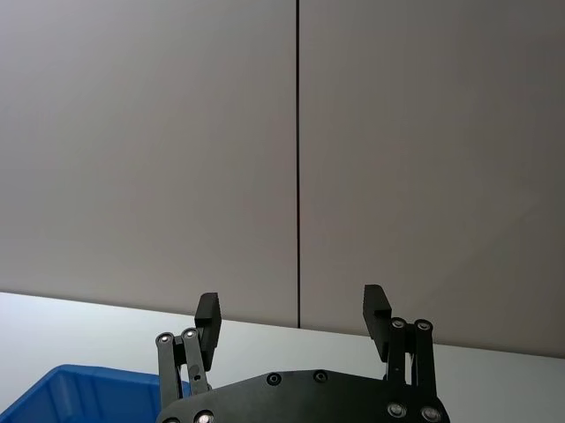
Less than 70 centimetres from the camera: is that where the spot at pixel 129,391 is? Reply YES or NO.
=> YES.
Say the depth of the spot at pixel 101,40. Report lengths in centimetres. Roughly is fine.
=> 53 centimetres.
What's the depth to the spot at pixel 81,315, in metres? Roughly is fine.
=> 0.63 metres.
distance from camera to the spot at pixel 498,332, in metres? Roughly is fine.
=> 0.52 metres.
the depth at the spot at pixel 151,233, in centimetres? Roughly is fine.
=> 61 centimetres.
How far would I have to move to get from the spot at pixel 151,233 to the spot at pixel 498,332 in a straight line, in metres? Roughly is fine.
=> 0.58 metres.
